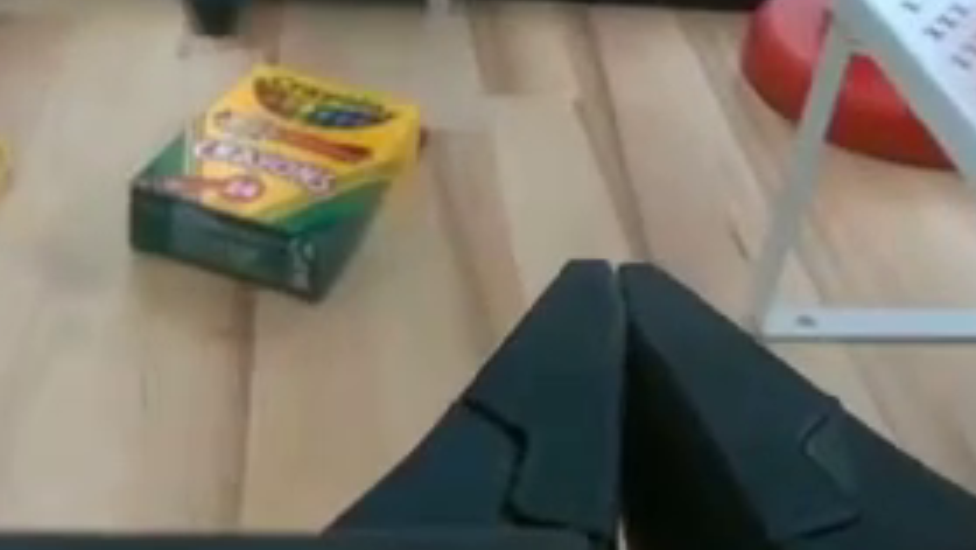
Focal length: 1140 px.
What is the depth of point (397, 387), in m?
0.361
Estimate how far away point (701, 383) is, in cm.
7.8
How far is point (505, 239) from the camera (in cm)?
43.4
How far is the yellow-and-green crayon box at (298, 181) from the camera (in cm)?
40.9
